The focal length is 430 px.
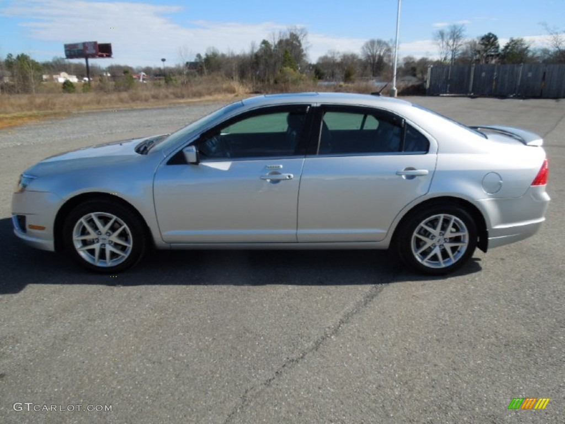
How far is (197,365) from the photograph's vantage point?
282cm

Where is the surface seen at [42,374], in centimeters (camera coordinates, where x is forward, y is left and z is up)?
(275, 154, -104)

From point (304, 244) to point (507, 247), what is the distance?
2.42 m

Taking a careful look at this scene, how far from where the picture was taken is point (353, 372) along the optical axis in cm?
274

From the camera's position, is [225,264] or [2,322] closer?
[2,322]

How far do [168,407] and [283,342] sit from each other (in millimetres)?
913

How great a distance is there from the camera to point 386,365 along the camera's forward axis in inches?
111

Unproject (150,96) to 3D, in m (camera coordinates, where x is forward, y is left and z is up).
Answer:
(32.19, 9.95, 8.70)

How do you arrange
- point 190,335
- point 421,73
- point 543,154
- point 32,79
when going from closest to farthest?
point 190,335 → point 543,154 → point 32,79 → point 421,73

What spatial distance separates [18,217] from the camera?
4105 millimetres

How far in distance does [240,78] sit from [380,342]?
129ft

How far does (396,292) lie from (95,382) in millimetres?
2466

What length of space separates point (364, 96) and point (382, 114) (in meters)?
0.29

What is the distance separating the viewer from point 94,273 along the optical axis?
4.12m

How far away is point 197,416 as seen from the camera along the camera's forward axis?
7.83 feet

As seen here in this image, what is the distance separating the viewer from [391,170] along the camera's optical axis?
3811mm

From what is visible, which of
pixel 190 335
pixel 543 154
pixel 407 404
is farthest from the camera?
pixel 543 154

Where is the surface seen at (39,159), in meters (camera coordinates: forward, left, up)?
(9.89, 5.62, 1.22)

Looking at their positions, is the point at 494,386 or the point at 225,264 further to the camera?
the point at 225,264

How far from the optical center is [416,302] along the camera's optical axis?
11.9ft

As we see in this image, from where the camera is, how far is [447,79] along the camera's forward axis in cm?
3638

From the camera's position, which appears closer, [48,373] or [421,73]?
[48,373]

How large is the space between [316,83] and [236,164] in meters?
35.8
